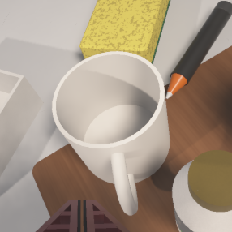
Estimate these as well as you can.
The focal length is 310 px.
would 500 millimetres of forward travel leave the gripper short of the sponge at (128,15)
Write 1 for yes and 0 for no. 0
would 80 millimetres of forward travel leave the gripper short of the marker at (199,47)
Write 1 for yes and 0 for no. 1
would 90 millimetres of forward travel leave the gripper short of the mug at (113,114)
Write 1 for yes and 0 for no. 1
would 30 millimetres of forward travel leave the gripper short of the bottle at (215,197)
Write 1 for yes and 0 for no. 0
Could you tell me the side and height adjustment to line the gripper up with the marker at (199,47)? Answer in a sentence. Aligning the claw with the marker at (199,47) in the tool frame takes 115 millimetres to the right and 59 millimetres up.
